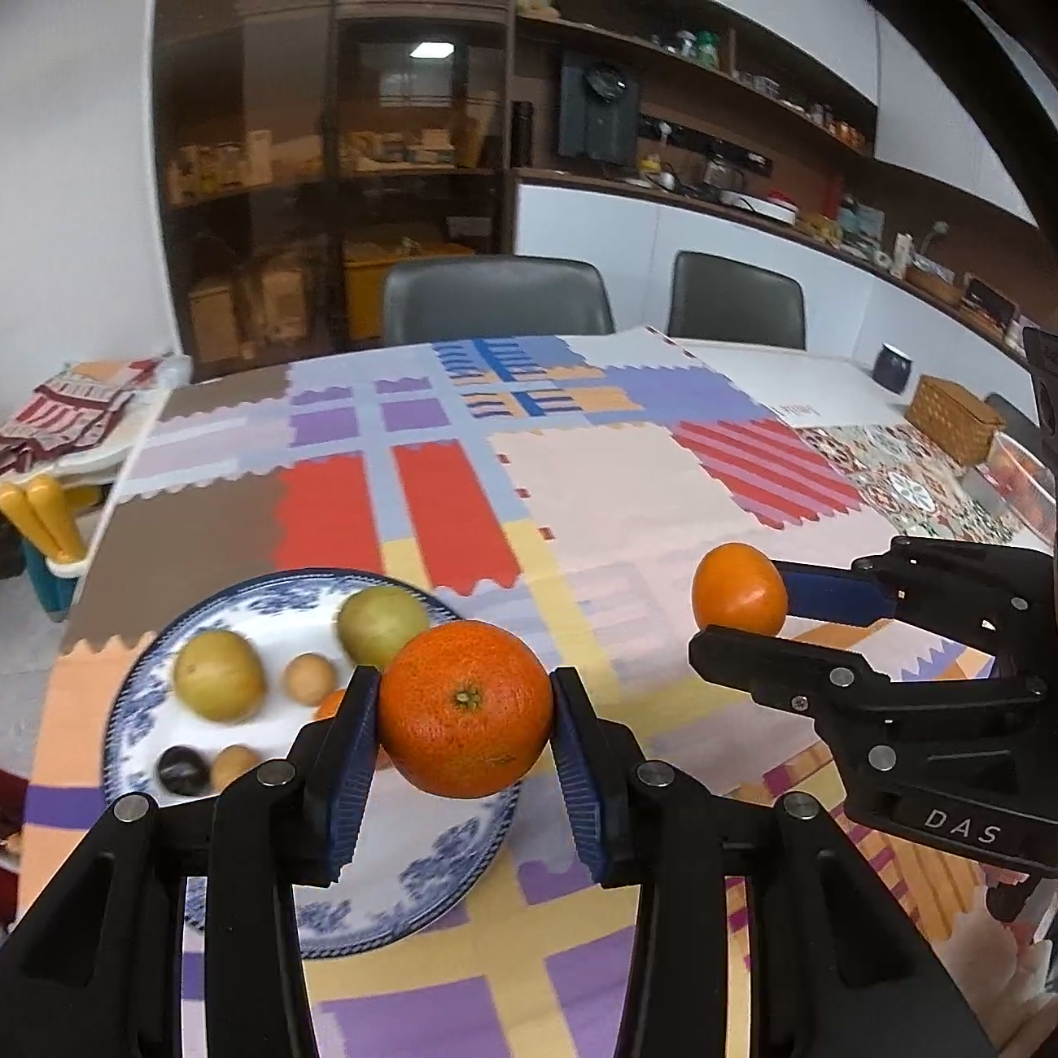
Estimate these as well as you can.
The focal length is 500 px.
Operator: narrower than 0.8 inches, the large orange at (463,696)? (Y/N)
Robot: N
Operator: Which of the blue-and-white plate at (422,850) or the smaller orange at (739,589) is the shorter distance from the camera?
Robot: smaller orange
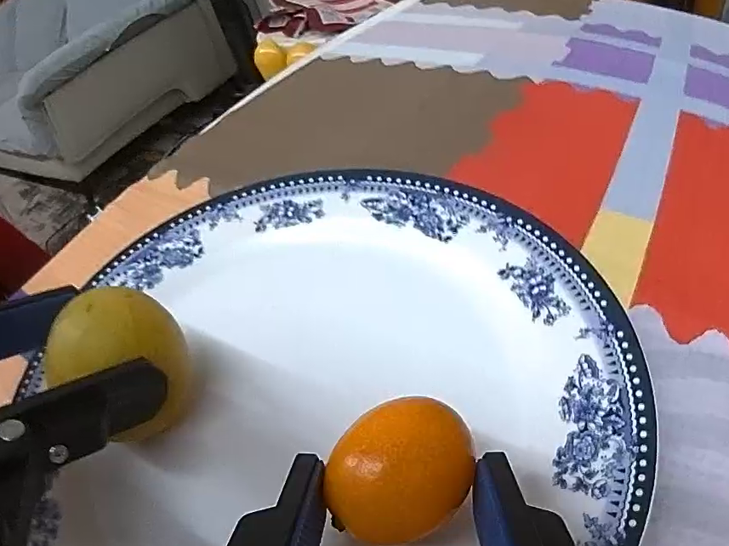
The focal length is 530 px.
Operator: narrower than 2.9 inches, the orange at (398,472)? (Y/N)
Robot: Y
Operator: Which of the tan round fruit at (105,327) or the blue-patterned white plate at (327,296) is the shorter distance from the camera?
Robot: tan round fruit
